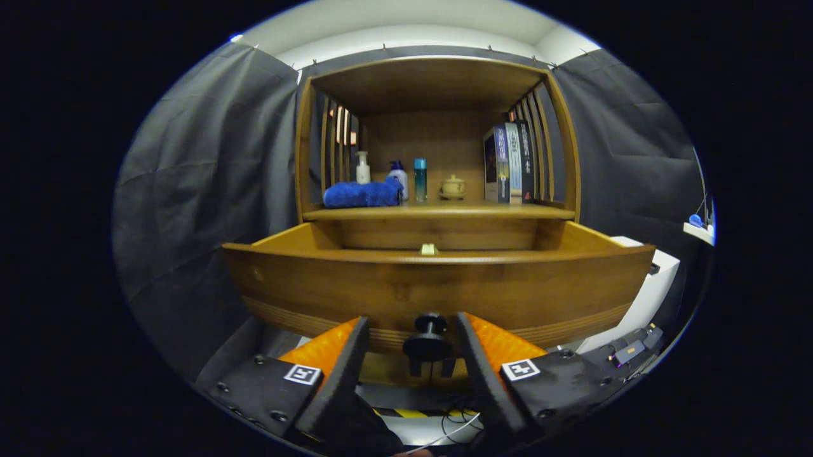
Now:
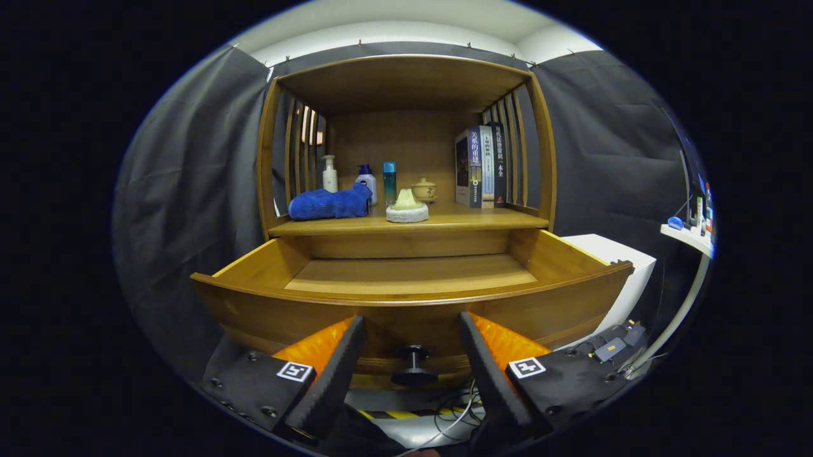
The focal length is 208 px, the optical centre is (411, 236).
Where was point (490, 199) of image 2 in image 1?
[518, 195]
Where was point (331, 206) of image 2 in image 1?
[363, 195]
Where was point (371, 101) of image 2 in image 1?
[401, 102]
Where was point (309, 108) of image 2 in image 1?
[342, 107]
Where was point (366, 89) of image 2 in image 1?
[396, 89]
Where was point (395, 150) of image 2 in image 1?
[426, 149]
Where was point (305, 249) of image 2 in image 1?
[337, 238]
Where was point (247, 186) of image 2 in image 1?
[281, 182]
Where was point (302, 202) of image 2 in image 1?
[336, 191]
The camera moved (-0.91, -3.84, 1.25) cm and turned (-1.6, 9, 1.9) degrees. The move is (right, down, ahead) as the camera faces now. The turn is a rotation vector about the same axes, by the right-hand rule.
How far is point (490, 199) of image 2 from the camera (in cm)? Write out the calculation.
Same point in image 1: (518, 195)
Lens distortion: too large to triangulate
Estimated depth ~ 52.7 cm
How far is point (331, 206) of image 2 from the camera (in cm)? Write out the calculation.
Same point in image 1: (363, 195)
Lens distortion: too large to triangulate
Estimated depth ~ 40.1 cm
